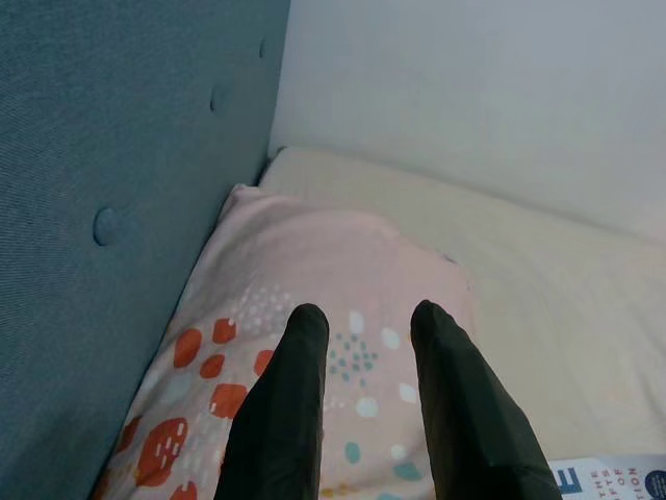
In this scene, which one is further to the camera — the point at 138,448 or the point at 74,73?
the point at 138,448

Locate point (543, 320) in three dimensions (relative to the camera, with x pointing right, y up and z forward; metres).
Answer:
(0.338, -0.118, 0.686)

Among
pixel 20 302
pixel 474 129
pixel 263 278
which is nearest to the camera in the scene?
pixel 20 302

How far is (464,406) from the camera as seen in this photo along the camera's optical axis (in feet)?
0.23

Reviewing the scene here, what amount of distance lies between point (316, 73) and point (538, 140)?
473 millimetres

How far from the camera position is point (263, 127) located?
0.77m

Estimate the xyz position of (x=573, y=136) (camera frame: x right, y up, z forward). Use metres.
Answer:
(0.489, 0.228, 0.864)

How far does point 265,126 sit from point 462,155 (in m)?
0.41

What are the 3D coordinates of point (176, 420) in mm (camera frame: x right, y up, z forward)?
(-112, -121, 294)

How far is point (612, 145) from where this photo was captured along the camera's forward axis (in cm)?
87.0

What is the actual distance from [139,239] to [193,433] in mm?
136

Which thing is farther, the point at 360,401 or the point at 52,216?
the point at 360,401

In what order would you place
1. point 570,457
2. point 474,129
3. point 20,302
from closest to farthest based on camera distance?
point 20,302 < point 570,457 < point 474,129

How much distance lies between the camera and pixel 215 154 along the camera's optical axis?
0.45 metres

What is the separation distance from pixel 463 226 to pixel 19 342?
0.76 meters

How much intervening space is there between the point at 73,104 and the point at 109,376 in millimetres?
181

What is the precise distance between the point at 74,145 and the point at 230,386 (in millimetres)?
199

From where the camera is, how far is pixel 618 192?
0.93m

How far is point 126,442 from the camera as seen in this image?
29.8 cm

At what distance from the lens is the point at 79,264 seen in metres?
0.21

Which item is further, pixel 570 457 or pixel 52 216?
pixel 570 457

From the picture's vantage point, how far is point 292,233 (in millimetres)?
460

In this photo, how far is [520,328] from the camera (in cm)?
65.2
